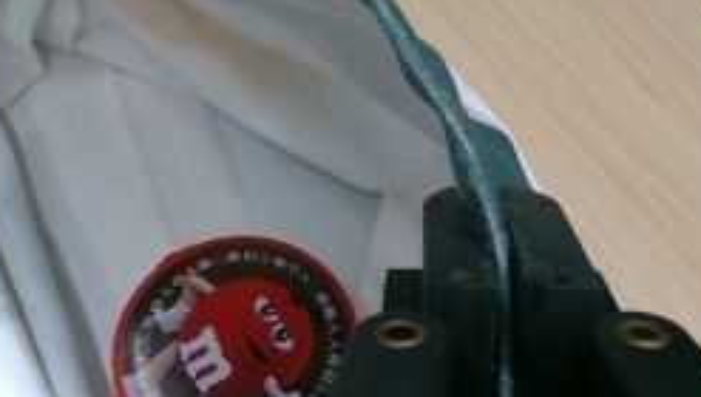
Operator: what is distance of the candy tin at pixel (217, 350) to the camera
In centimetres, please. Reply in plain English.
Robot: About 16.7 centimetres.
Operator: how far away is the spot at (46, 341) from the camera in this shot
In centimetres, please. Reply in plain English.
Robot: About 22.4 centimetres.
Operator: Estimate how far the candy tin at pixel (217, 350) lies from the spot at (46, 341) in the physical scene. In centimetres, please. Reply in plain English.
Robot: Just about 8.9 centimetres.
